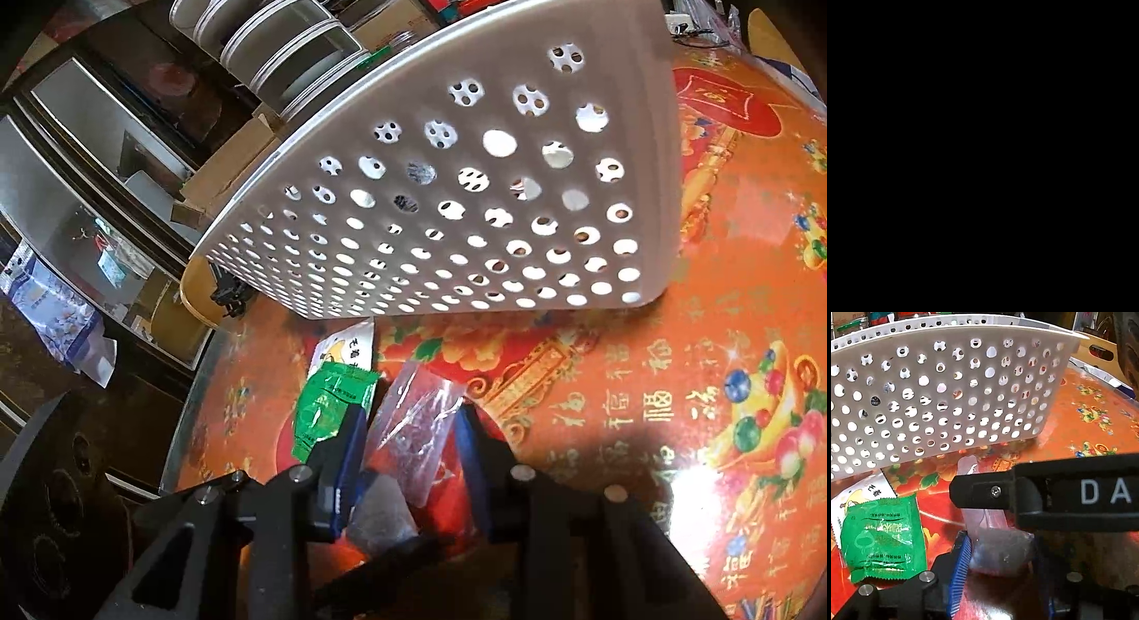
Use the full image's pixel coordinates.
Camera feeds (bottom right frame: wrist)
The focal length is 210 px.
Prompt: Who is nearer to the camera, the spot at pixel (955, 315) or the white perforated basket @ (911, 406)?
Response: white perforated basket @ (911, 406)

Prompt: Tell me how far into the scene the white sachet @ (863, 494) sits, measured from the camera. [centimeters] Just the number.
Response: 14.9

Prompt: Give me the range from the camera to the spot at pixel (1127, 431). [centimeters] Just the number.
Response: 25.8

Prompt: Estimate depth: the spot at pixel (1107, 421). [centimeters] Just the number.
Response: 27.2

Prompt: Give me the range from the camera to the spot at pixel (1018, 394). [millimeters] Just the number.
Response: 136

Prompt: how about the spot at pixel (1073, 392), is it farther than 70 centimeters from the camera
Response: no

